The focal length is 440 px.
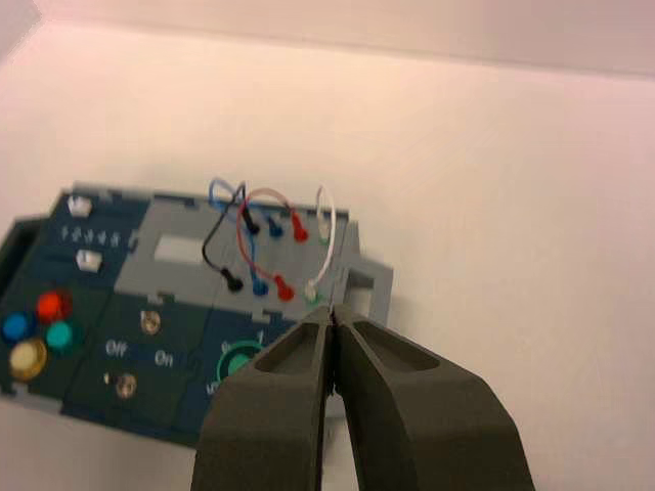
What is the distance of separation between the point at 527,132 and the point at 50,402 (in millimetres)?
557

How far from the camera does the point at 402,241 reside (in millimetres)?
469

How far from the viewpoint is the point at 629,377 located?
0.383m

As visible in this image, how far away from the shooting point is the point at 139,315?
1.205 feet

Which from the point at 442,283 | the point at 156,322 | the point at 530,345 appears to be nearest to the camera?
the point at 156,322

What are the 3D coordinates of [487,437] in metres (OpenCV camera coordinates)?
(0.026, 0.031, 0.071)

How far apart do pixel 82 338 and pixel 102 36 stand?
1.960 feet

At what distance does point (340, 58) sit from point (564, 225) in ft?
1.225

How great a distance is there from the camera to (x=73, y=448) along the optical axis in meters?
0.402

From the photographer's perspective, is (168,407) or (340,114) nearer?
(168,407)

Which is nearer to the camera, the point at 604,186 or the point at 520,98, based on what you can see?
the point at 604,186

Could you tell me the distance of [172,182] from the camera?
546 mm

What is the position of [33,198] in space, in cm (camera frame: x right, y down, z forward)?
(-39.5, -6.3, 56.2)

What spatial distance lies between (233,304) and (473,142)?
343 mm

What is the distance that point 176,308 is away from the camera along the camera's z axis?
0.367 m

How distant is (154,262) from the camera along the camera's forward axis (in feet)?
1.285

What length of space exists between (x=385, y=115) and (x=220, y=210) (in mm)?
266

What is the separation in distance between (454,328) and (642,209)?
0.774ft

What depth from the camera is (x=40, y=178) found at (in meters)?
0.579

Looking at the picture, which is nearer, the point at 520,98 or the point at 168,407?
the point at 168,407

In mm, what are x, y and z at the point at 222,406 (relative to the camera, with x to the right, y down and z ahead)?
(-18, 28, 74)

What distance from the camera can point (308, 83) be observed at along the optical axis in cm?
60.5

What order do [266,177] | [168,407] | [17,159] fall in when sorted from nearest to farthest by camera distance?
[168,407], [266,177], [17,159]
